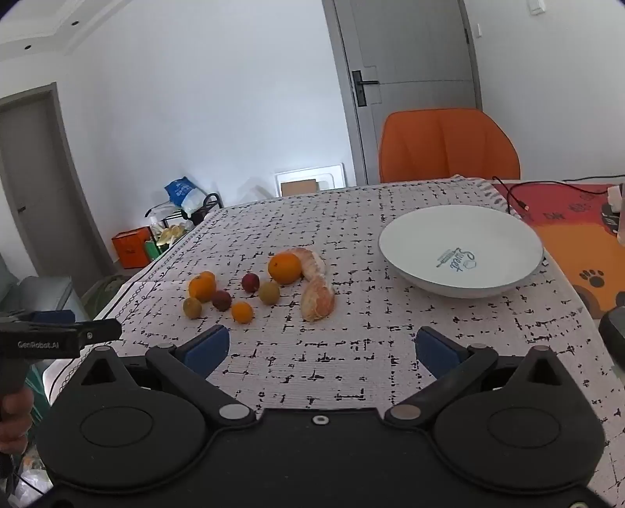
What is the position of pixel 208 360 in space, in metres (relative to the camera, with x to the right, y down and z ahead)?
(-0.046, 0.042, 0.108)

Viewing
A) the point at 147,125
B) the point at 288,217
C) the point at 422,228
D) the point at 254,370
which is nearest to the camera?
the point at 254,370

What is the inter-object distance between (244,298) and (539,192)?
0.627 meters

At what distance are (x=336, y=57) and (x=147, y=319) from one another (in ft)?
5.698

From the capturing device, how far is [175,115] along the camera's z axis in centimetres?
176.3

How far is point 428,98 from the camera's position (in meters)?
1.503

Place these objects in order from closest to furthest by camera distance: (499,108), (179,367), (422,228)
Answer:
(179,367), (422,228), (499,108)

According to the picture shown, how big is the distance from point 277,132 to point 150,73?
117.1 centimetres

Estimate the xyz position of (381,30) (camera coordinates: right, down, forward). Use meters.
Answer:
(0.358, -1.364, 1.324)

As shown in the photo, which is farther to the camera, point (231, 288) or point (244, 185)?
point (244, 185)

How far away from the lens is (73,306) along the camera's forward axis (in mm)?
1160

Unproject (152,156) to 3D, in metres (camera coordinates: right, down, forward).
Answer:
(-1.346, -0.812, 1.948)

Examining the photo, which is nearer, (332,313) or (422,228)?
(332,313)

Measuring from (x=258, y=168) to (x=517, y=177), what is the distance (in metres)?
1.614

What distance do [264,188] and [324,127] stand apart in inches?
23.57

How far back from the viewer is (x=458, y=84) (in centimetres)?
141.7

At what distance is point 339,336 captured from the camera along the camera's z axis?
27.6 centimetres

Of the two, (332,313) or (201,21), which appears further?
(201,21)

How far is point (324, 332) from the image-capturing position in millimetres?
286

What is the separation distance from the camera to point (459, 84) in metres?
1.417

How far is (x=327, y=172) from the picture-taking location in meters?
1.839

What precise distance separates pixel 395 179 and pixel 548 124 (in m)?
0.774

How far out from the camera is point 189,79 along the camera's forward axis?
161.4cm
